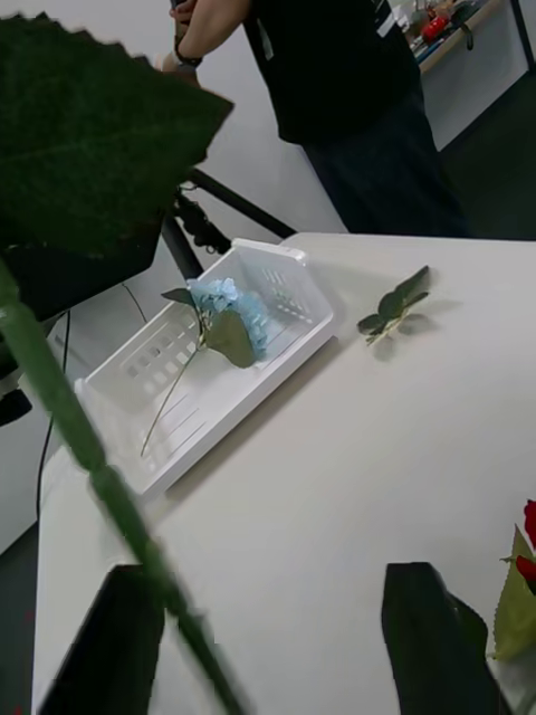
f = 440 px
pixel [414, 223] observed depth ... 114 cm
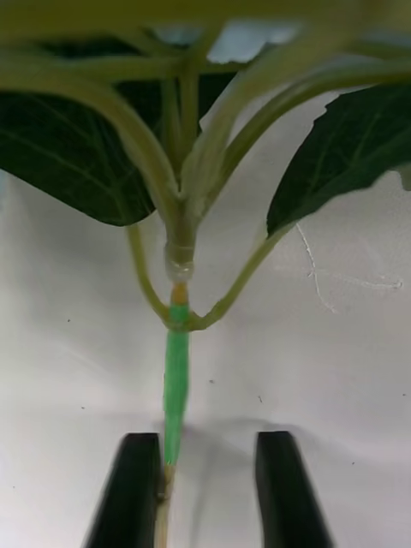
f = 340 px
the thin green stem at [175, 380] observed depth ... 10 cm
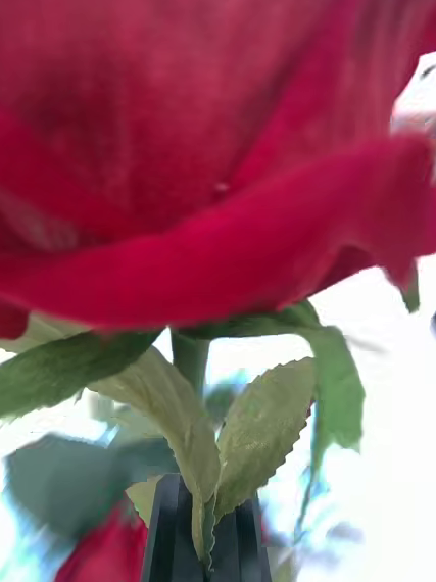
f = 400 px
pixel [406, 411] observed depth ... 54 cm
